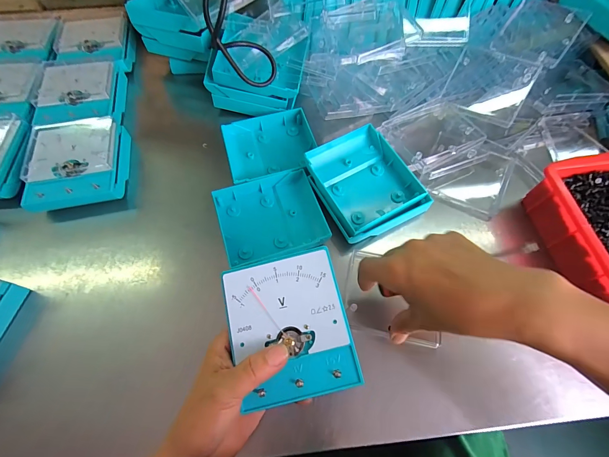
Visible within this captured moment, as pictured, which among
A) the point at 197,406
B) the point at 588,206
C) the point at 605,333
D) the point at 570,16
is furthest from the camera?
the point at 570,16

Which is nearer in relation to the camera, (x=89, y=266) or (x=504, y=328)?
(x=504, y=328)

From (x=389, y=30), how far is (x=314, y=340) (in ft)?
1.42

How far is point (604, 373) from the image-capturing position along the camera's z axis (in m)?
0.17

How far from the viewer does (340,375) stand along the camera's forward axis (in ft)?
0.78

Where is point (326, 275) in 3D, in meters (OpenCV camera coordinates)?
(0.019, 0.040, 0.257)

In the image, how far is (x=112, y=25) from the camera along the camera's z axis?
0.48 m

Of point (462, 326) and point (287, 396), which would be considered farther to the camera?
point (287, 396)

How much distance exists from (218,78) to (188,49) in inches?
3.91

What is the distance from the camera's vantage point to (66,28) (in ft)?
1.56

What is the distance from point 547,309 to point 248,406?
0.705 feet

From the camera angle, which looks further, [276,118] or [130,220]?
[276,118]

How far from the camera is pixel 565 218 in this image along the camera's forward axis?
1.040 ft

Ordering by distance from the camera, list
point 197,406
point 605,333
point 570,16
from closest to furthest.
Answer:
1. point 605,333
2. point 197,406
3. point 570,16

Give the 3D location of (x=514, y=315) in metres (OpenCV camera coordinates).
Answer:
(0.129, 0.054, 0.186)

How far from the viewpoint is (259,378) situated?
22.3cm

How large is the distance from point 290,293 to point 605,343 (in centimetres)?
19.8

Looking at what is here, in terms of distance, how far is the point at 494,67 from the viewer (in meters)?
0.43

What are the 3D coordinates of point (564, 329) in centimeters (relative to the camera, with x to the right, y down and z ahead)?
(14.9, 5.8, 17.3)

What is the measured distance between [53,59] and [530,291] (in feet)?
2.09

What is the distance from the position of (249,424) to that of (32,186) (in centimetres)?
34.9

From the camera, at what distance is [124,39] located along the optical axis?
1.560 feet

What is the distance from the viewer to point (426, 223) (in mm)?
370
